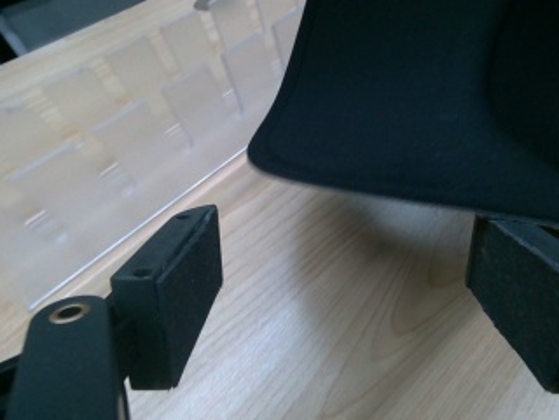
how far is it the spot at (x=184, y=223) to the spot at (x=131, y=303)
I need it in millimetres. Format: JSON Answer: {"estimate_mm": 27}
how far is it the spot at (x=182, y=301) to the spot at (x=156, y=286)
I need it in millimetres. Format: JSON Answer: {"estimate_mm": 12}
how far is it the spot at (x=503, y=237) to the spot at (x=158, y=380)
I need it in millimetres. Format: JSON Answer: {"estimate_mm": 82}
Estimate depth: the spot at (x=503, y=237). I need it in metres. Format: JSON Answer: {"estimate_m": 0.085}
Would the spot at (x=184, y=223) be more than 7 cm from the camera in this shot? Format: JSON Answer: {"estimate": true}
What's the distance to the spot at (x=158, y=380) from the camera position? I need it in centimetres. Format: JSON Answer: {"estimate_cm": 7.7}
